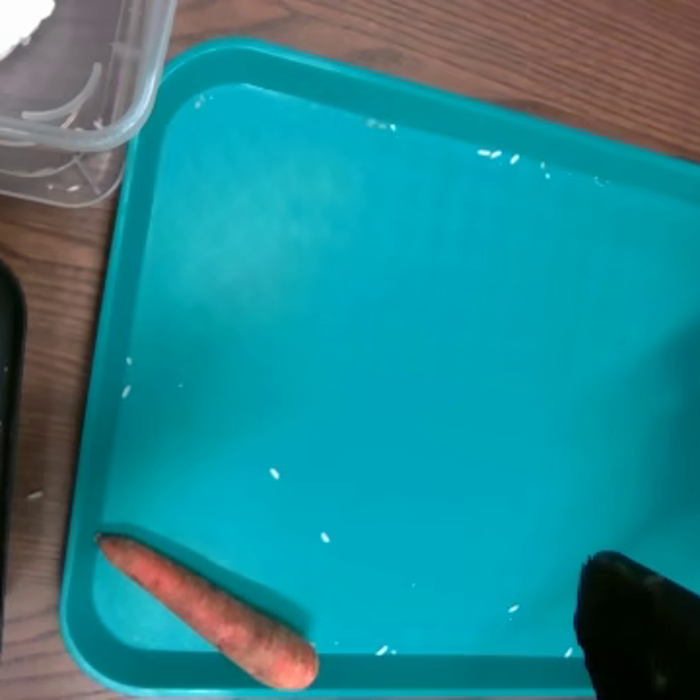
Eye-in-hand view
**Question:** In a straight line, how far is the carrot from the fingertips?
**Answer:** 22.9 cm.

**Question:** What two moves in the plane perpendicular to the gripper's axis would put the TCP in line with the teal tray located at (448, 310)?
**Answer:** Right by 8.5 cm and down by 5.0 cm.

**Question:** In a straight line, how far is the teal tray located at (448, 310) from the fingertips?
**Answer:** 24.9 cm.

